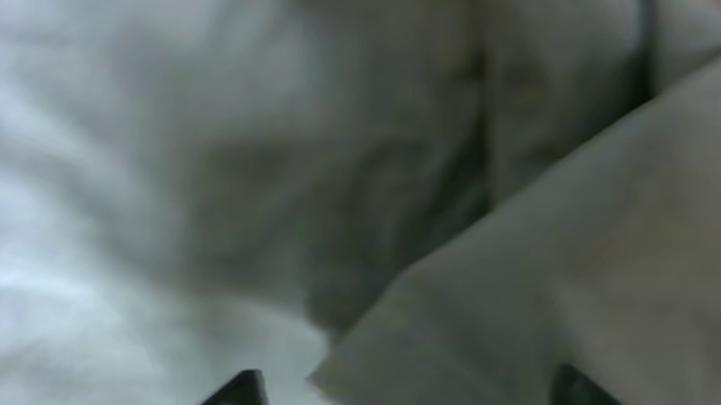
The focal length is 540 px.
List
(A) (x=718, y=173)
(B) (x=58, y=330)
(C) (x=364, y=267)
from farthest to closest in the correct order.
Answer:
(A) (x=718, y=173)
(C) (x=364, y=267)
(B) (x=58, y=330)

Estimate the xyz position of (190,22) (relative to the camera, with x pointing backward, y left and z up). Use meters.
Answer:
(-0.127, 0.039, 0.041)

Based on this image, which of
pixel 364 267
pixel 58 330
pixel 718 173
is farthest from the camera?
pixel 718 173

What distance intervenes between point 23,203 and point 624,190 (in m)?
0.150

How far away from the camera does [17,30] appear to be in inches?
4.62

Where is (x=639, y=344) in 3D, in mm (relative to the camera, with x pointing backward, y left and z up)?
(-153, -84, -43)

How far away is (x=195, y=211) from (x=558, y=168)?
0.313 ft

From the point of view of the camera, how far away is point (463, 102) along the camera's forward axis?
149 millimetres

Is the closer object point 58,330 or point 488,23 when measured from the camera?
point 58,330

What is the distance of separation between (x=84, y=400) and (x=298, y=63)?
93 millimetres

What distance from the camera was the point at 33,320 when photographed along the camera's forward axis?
0.120m

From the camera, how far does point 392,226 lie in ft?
0.471

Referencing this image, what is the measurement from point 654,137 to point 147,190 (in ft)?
0.455

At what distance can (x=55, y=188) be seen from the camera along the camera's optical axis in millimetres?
120

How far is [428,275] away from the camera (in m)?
0.125

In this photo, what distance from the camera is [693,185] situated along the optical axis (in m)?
0.158

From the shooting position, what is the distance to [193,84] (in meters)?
0.128

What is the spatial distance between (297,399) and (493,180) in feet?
0.261

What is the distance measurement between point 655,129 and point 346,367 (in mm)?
113

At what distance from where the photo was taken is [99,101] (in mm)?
122

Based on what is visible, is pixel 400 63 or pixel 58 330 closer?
pixel 58 330

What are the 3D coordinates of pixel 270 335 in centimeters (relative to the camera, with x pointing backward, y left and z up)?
(-13.5, 2.2, -3.3)

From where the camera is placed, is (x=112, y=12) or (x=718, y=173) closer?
(x=112, y=12)
